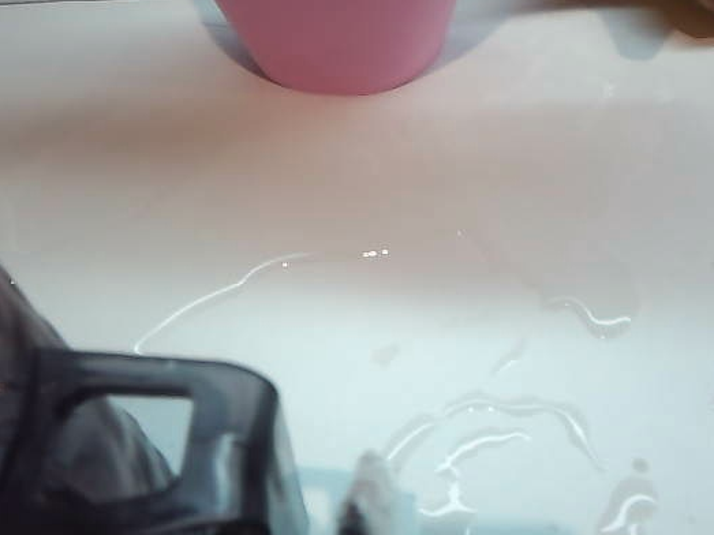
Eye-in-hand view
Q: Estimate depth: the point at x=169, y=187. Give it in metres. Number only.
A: 0.223
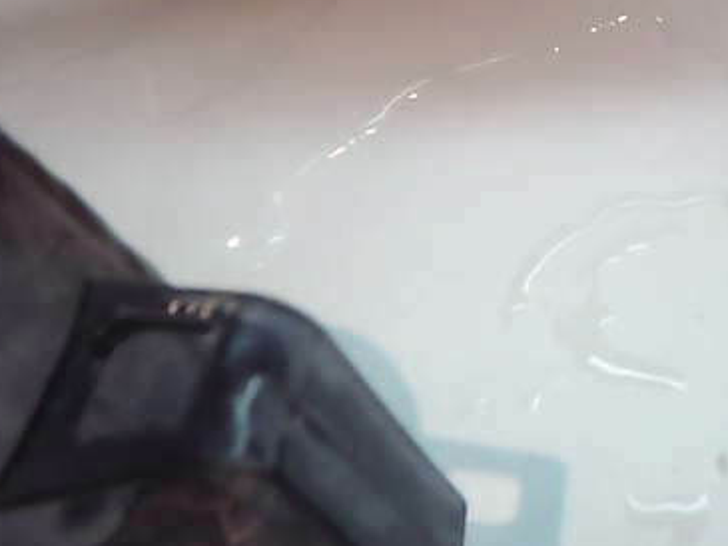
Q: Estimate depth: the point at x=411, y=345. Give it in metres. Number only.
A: 0.190
